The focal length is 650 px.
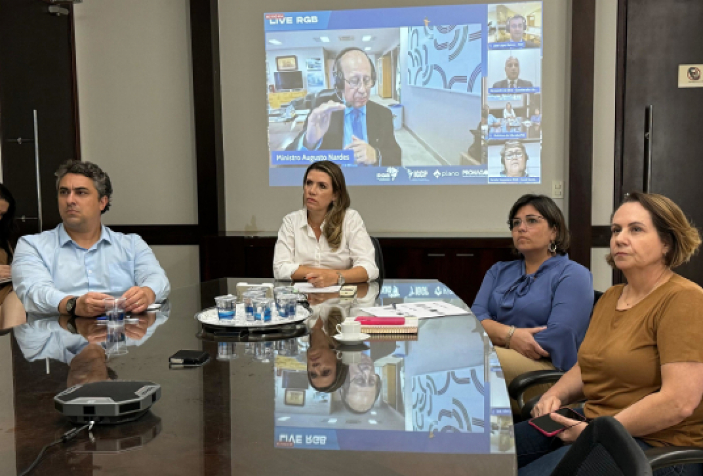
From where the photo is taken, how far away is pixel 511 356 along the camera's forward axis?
2.54 meters

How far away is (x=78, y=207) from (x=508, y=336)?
6.09 ft

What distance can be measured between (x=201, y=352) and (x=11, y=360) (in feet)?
1.74

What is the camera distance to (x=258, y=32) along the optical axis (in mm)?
4984

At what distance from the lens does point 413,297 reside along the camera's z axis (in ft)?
9.04

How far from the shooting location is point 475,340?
1944mm

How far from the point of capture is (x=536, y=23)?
15.5 ft

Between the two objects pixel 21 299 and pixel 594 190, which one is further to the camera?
pixel 594 190

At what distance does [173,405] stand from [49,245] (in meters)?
1.65

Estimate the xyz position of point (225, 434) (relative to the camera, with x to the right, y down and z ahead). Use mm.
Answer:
(-234, 364, 1210)

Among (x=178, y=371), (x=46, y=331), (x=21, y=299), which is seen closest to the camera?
(x=178, y=371)

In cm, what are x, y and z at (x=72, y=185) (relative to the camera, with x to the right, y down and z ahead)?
(-119, -22, 277)

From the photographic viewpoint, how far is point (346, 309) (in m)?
2.49

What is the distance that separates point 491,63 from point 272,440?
4.13 m

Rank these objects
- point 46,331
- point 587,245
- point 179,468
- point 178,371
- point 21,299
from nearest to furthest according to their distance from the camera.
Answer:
point 179,468 → point 178,371 → point 46,331 → point 21,299 → point 587,245

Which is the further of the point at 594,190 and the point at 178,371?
the point at 594,190

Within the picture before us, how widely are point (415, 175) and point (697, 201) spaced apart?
2.03 m

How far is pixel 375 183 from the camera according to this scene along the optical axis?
4.95 m

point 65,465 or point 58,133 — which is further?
point 58,133

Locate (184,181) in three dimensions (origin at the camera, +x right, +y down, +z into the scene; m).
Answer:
(-1.32, -0.45, 5.14)

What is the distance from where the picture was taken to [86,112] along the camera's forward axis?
17.1 ft

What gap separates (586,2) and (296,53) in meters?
2.11

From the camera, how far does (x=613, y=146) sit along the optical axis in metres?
4.74
